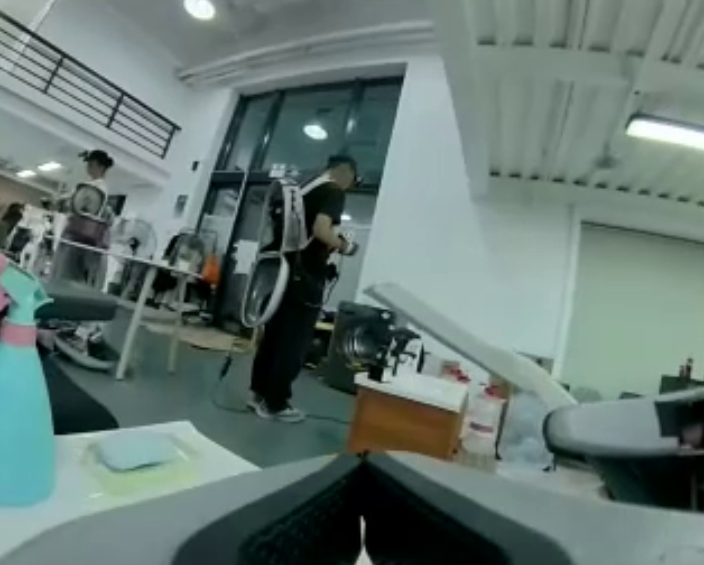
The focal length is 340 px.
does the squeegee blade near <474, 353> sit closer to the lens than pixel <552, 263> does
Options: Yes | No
Yes
